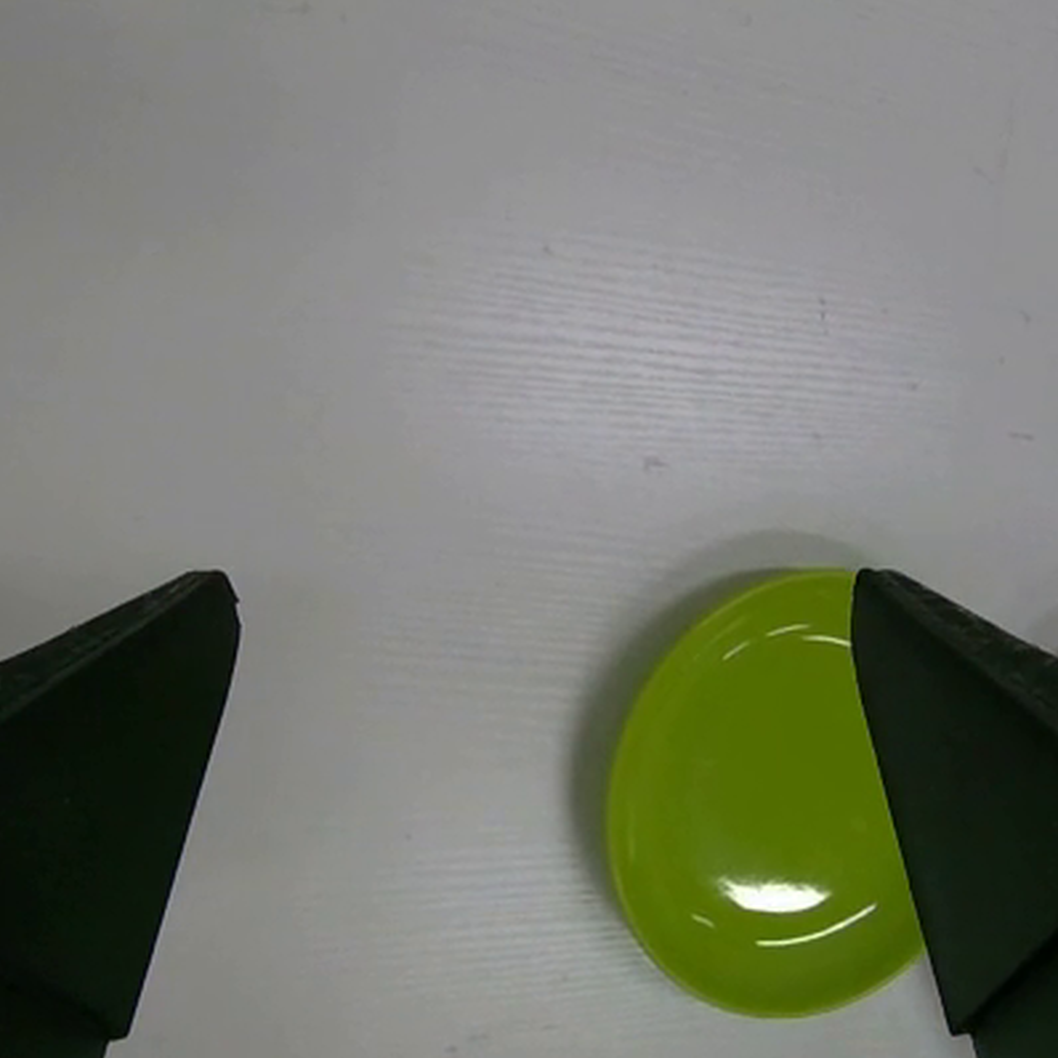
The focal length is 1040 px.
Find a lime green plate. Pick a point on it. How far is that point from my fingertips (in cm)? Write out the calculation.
Where the fingertips would meet: at (535, 593), depth ≈ 14.9 cm
Lime green plate: at (748, 830), depth ≈ 34.8 cm
Forward = object depth − fingertip depth = 34.8 − 14.9 = 19.9 cm
Right of the fingertips ≈ 6.3 cm
Down from the fingertips ≈ 10.1 cm
Total distance = √(forward² + right² + down²) = √(19.9² + 6.3² + 10.1²) = 23.2 cm
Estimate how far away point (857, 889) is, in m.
0.363
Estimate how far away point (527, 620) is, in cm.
32.6
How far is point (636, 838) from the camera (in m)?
0.329
